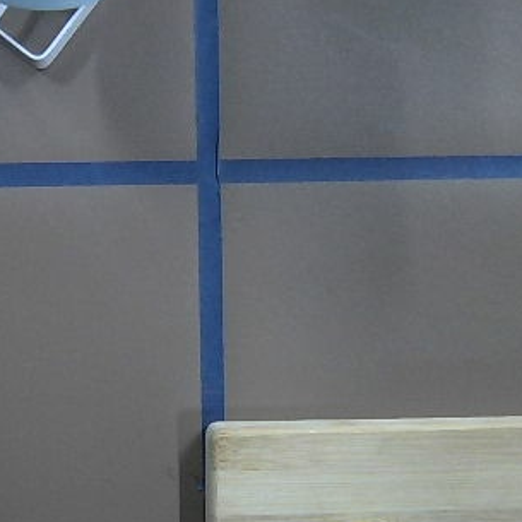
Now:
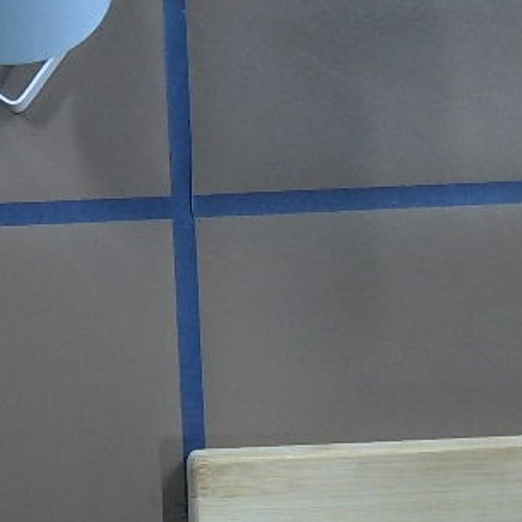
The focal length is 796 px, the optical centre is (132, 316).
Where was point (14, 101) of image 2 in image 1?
[38, 57]
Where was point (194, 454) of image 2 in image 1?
[213, 426]
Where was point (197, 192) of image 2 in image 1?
[224, 157]
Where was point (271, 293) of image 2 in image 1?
[296, 263]
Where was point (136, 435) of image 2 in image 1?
[154, 405]
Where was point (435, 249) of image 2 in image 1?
[466, 222]
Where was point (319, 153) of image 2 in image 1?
[350, 120]
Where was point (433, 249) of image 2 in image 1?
[464, 222]
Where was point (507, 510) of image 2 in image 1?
out of view
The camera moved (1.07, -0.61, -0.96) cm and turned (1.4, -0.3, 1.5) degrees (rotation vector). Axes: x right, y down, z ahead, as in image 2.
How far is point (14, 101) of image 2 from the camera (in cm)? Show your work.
Match in image 1: (38, 57)
Lens distortion: small
With the camera's turn undone = (38, 57) rotated by (-1.4, 0.3, -1.5) degrees = (36, 81)
Parallax in x = 36 − 14 = 22 px
Pixels from centre = 36 − 132 = -96 px
Depth = (focal length × move right − pixels from centre × move ahead) ÷ parallax = (796 × 1.07 − (-96) × (-0.96)) ÷ 22 = (851.72 − 92.16) ÷ 22 = 759.56 ÷ 22 = 34.5 cm
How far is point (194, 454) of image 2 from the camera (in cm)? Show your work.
Match in image 1: (213, 426)
Lens distortion: small
With the camera's turn undone = (213, 426) rotated by (-1.4, 0.3, -1.5) degrees = (221, 444)
Parallax in x = 221 − 194 = 27 px
Pixels from centre = 221 − 132 = 89 px
Depth = (focal length × move right − pixels from centre × move ahead) ÷ parallax = (796 × 1.07 − 89 × (-0.96)) ÷ 27 = (851.72 − (-85.44)) ÷ 27 = 937.16 ÷ 27 = 34.7 cm
